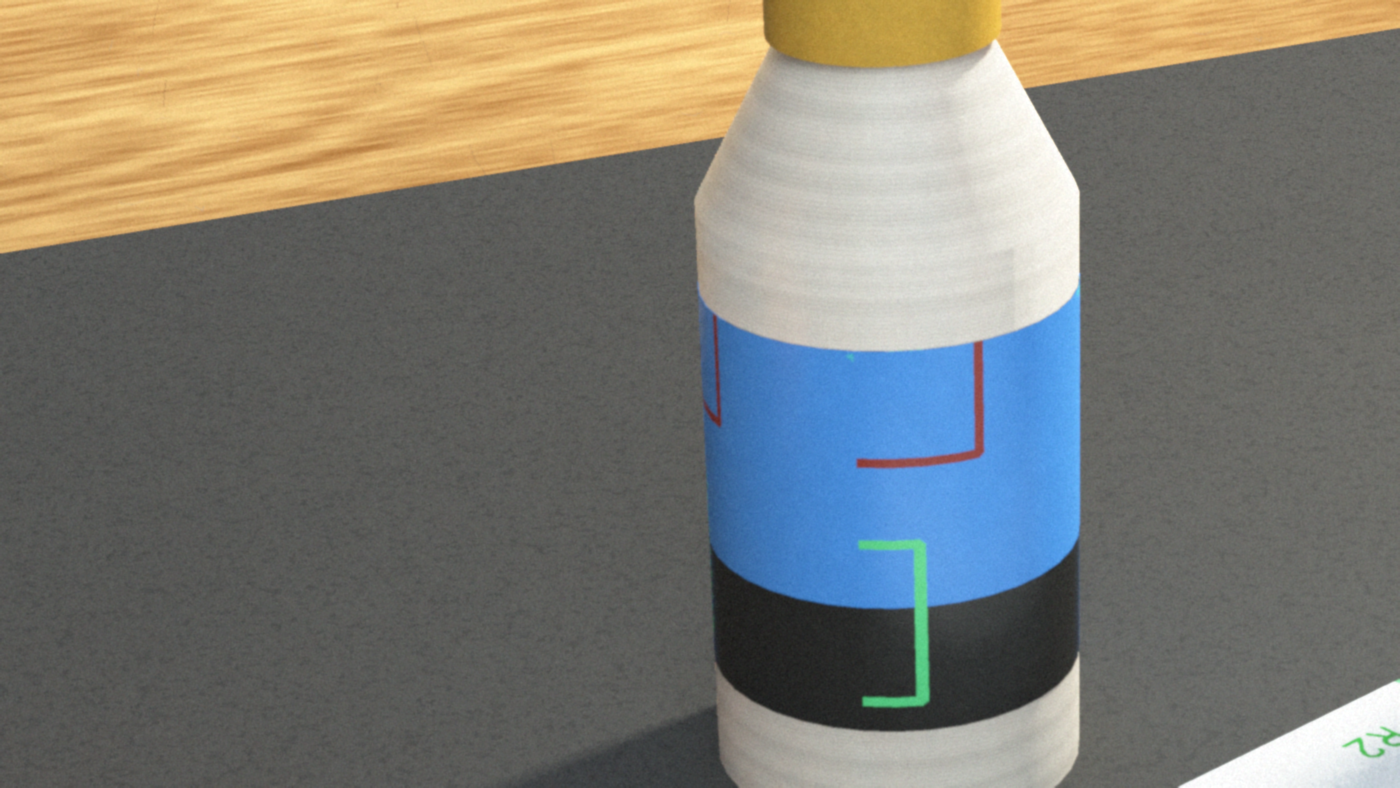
Prompt: Pick the farther one: the spot at pixel (178, 347) or the spot at pixel (995, 201).
Response: spot at pixel (178, 347)

Prompt: Pick the farther one: the spot at pixel (718, 337) or the spot at pixel (1363, 286).
Response: spot at pixel (1363, 286)

Prompt: Tell me if the spot at pixel (1388, 730) is beyond 700 millimetres from the camera.
Response: No

Prompt: Give me the depth of the spot at pixel (983, 517). Answer in millimeters.
Response: 457

Prompt: depth of the spot at pixel (1284, 745)
Answer in millimeters.
Response: 459

